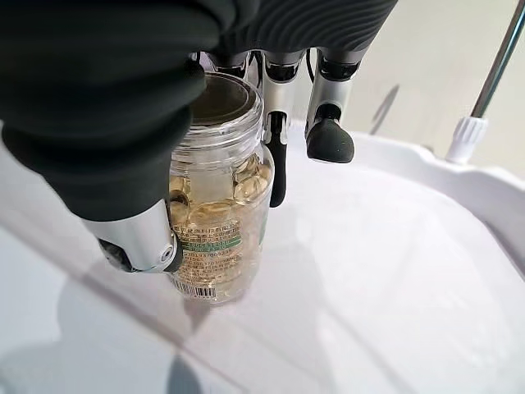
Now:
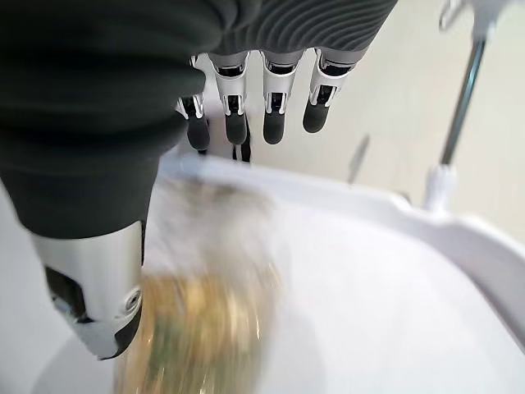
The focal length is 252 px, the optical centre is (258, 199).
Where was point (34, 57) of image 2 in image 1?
on the gripper
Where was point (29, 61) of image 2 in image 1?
on the gripper
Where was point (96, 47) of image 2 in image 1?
on the gripper
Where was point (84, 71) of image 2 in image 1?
on the gripper
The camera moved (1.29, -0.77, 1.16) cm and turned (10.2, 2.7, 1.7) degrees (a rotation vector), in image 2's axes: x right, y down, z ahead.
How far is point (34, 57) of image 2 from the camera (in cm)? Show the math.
Match in image 1: it moves with the camera, so can't triangulate
Depth by eye ≈ 3.6 cm
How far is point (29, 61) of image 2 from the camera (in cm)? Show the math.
Match in image 1: it moves with the camera, so can't triangulate
Depth by eye ≈ 3.6 cm
